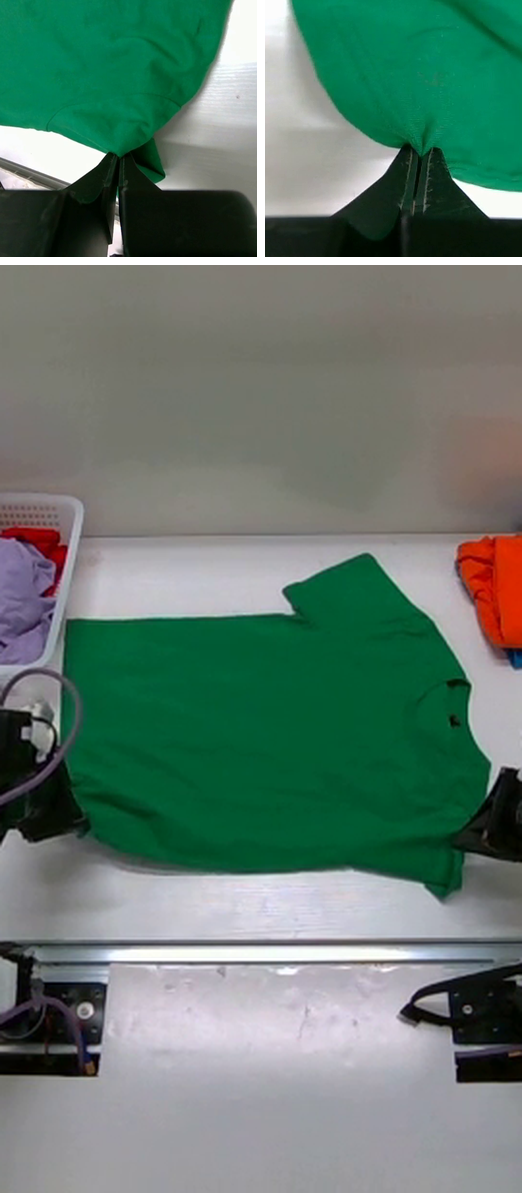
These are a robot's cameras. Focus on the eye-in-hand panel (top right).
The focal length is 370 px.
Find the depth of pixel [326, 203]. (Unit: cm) 21.1 centimeters.
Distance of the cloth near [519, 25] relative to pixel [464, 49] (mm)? 30 millimeters.
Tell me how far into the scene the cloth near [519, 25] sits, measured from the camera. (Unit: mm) 175 millimeters.
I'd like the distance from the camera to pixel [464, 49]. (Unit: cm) 17.9 centimeters.
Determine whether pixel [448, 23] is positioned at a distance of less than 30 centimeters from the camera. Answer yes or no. Yes.
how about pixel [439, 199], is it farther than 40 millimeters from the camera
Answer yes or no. Yes.
